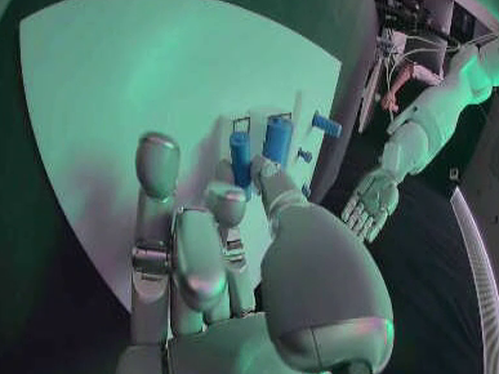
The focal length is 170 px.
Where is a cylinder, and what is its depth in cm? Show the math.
Location: (277, 138)
Opposite edges: (265, 137), (291, 142)
Size in pixels = √((291 − 265)² + (142 − 137)²) = 26 px
Actual size ≈ 2.4 cm
Distance from the camera = focal length × actual size ÷ size in pixels = 170 × 2.4 ÷ 26 = 15.7 cm
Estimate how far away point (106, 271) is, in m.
0.09
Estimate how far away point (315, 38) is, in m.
0.17
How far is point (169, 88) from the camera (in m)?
0.08
